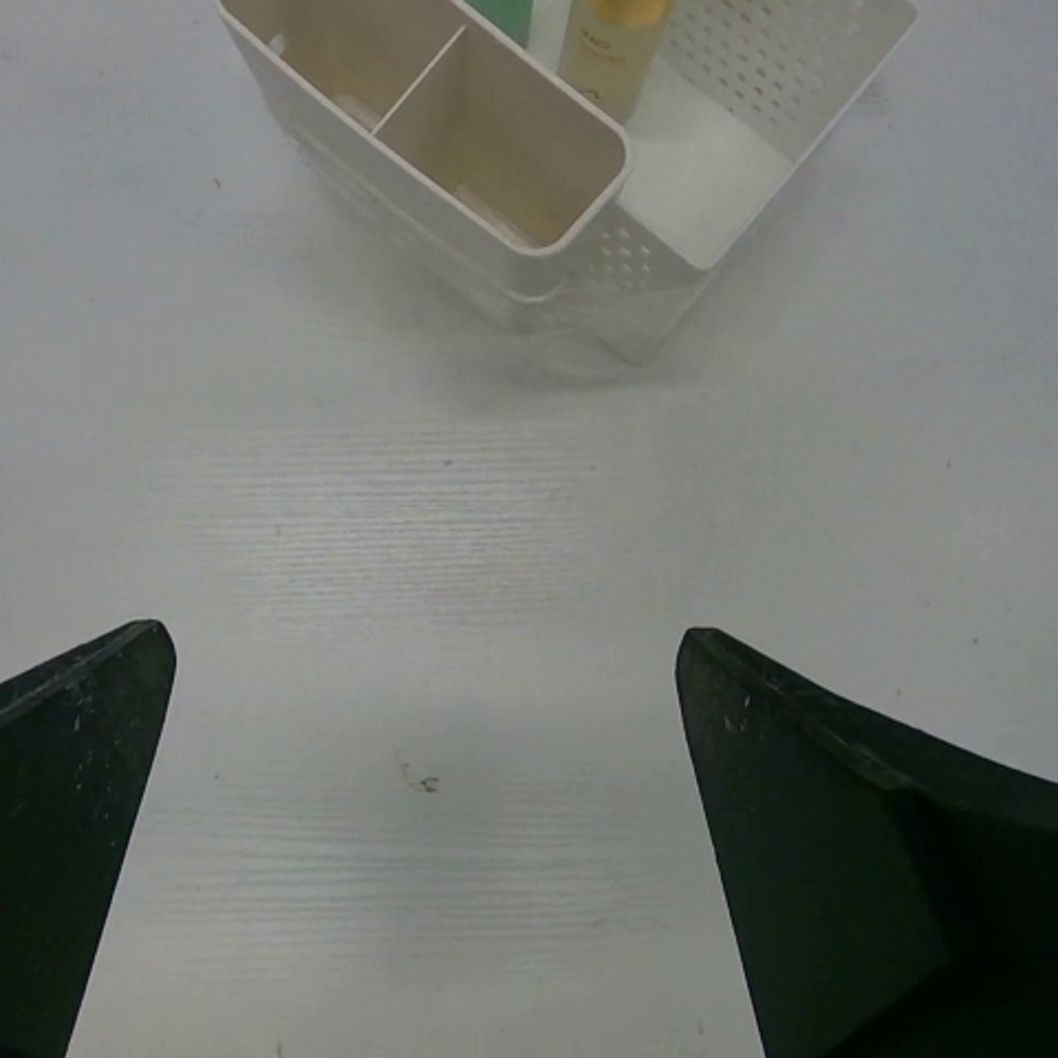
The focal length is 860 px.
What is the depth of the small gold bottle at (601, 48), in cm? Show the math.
True size ≈ 3.3 cm
Opposite edges: (565, 38), (650, 62)
Size in pixels = √((650 - 565)² + (62 - 38)²) = 88 px
Depth = focal length × true size / size in pixels = 860 × 3.3 / 88 = 32.2 cm
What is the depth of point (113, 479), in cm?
35.5
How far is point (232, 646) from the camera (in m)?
0.348
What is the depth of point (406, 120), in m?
0.249
